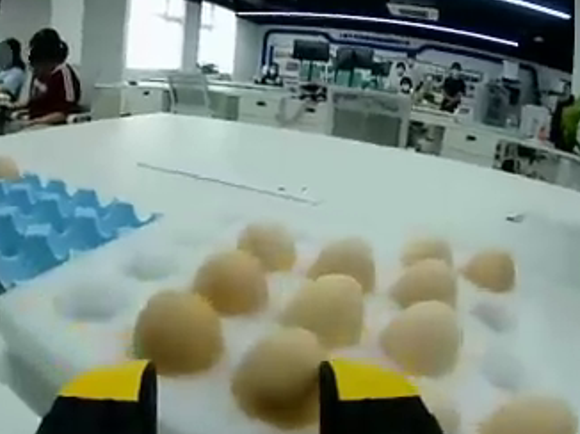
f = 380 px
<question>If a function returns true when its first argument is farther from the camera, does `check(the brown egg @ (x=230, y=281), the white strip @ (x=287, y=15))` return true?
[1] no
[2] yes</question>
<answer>[1] no</answer>
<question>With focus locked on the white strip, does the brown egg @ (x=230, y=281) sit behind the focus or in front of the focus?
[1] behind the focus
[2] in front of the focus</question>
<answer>[2] in front of the focus</answer>
